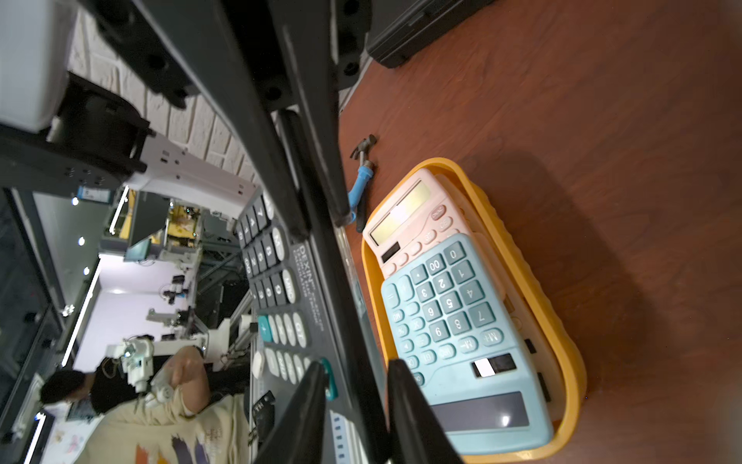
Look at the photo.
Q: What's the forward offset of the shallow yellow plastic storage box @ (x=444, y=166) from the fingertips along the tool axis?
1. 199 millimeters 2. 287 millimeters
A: 1
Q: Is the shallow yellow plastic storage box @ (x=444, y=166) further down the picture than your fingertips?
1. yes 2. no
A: 2
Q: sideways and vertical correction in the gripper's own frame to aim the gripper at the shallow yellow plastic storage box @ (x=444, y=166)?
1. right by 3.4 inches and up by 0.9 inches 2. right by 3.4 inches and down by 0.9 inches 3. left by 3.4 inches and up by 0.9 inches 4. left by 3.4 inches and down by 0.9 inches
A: 1
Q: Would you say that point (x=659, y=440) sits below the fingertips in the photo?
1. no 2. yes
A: 2
